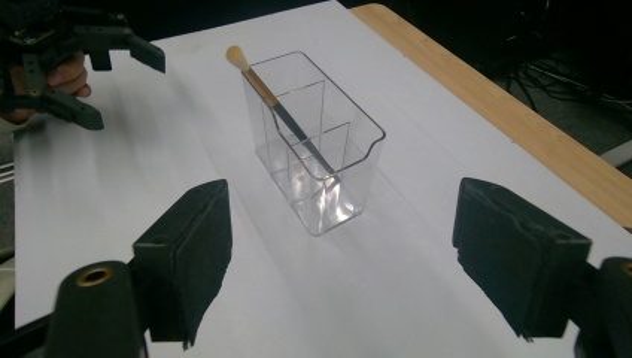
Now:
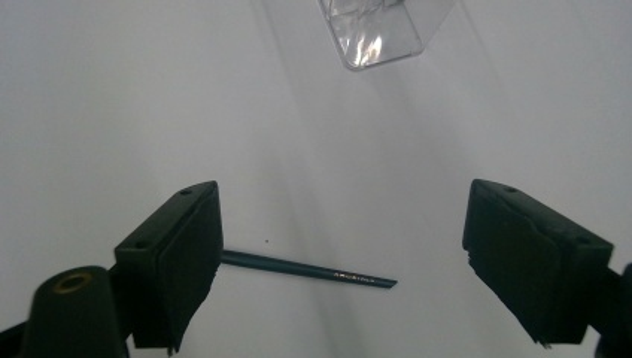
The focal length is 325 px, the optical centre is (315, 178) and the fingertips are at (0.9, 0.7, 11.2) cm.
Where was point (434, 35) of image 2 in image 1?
[367, 197]
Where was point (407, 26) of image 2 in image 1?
[347, 196]
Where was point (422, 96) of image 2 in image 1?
[372, 242]
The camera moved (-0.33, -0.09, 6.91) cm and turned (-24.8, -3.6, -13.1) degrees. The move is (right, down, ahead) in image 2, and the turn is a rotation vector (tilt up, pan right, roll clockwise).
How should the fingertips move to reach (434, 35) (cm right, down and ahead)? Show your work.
In image 1: (367, 197)
Lens distortion: small
Corrected for the turn = (367, 197) rotated by (24.8, 3.6, 13.1) degrees = (403, 66)
Disparity in x = 403 − 434 = -31 px
Pixels from centre = 403 − 315 = 88 px
Depth = (focal length × move right − pixels from centre × move ahead) / disparity = (325 × (-0.33) − 88 × 6.91) / (-31) = (-107.25 − 608.08) / (-31) = -715.33 / (-31) = 23.1 cm
Right of the camera = (x − centre x) × depth / focal length = (434 − 315) × 23.1 / 325 = 8.5 cm
Down from the camera = (y − centre y) × depth / focal length = (35 − 178) × 23.1 / 325 = -10.2 cm
Offset = (right, down, depth) − fingertips = (8.5, -10.2, 23.1) − (0.9, 0.7, 11.2) = (7.6, -10.9, 11.9) cm
Would closing now pinch that exact spot? no
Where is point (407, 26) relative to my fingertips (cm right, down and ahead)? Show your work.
In image 1: (347, 196)
Lens distortion: small
Corrected for the turn = (347, 196) rotated by (24.8, 3.6, 13.1) degrees = (383, 60)
Disparity in y = 60 − 26 = 34 px
Pixels from centre = 60 − 178 = -118 px
Depth = (focal length × move down − pixels from centre × move ahead) / disparity = (325 × (-0.09) − (-118) × 6.91) / 34 = (-29.25 − (-815.38)) / 34 = 786.13 / 34 = 23.1 cm
Right of the camera = (x − centre x) × depth / focal length = (407 − 315) × 23.1 / 325 = 6.5 cm
Down from the camera = (y − centre y) × depth / focal length = (26 − 178) × 23.1 / 325 = -10.8 cm
Offset = (right, down, depth) − fingertips = (6.5, -10.8, 23.1) − (0.9, 0.7, 11.2) = (5.6, -11.5, 11.9) cm
Would closing now pinch that exact spot? no
